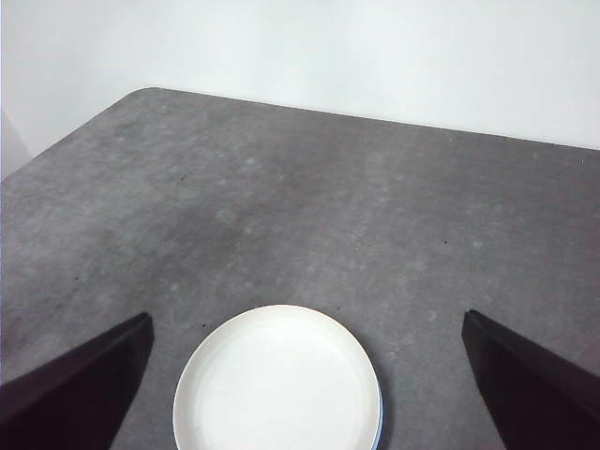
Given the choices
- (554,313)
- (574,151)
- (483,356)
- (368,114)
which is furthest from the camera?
(368,114)

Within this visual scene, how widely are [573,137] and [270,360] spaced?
62.2cm

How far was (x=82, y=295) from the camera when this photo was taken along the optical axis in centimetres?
57.1

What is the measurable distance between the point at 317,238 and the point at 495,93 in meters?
0.404

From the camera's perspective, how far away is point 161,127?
88.2 centimetres

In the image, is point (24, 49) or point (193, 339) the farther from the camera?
point (24, 49)

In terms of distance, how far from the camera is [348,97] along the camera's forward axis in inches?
33.00

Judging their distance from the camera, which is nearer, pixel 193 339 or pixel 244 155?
pixel 193 339

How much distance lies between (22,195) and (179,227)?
1.053ft

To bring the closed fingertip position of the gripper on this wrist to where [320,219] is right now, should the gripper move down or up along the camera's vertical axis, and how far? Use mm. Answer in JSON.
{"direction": "up", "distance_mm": 35}

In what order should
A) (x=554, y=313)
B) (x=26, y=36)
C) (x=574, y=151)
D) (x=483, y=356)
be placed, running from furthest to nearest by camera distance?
(x=26, y=36)
(x=574, y=151)
(x=554, y=313)
(x=483, y=356)

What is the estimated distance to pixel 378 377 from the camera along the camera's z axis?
1.501 ft

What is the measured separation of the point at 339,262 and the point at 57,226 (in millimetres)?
458

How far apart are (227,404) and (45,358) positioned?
239 mm

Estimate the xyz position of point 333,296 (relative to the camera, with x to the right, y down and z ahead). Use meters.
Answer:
(0.033, 0.093, 0.537)

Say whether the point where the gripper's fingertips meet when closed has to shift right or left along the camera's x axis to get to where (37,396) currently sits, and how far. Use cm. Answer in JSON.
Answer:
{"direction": "left", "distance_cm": 5.1}

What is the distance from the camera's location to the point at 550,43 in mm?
636

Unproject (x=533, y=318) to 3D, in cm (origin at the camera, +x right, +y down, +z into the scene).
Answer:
(26.1, 10.9, 49.1)

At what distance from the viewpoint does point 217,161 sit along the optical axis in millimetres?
774

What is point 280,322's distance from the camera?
493 mm

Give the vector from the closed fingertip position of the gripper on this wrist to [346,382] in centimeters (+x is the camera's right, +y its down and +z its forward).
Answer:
(4.0, 13.8, 32.4)

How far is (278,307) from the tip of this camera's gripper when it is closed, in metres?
0.378

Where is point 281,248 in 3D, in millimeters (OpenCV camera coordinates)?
(-37, 36, 604)

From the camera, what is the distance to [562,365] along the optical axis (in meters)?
0.089

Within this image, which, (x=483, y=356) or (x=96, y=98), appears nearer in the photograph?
(x=483, y=356)

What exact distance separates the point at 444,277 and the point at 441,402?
16.3 centimetres

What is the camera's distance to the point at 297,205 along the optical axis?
2.194 feet
